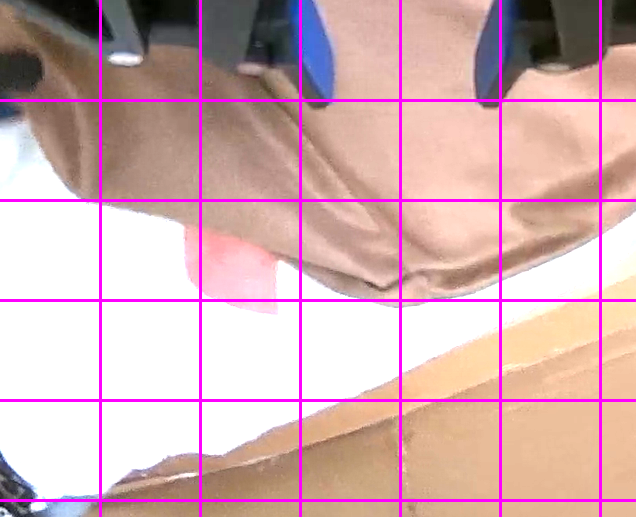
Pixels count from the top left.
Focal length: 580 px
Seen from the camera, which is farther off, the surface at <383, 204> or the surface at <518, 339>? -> The surface at <518, 339>.
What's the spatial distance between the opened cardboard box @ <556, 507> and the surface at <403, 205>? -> ~14.2cm.
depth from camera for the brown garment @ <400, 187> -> ~22.0cm.
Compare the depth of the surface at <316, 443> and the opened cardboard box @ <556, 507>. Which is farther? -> The surface at <316, 443>.
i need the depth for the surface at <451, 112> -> ~20.7cm.
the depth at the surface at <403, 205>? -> ~22.3cm.
